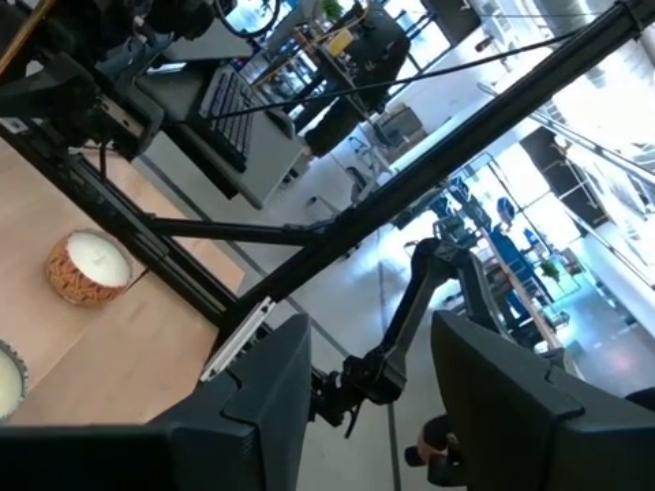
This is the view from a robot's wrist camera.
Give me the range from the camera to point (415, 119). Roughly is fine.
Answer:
14ft
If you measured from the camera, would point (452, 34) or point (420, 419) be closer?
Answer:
point (420, 419)
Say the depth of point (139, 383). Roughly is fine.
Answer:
2ft
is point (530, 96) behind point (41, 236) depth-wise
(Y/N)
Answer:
Y
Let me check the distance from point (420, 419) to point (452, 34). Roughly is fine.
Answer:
12ft
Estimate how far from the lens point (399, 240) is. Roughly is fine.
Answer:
16ft
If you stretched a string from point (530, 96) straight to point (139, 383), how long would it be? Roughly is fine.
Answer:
2ft
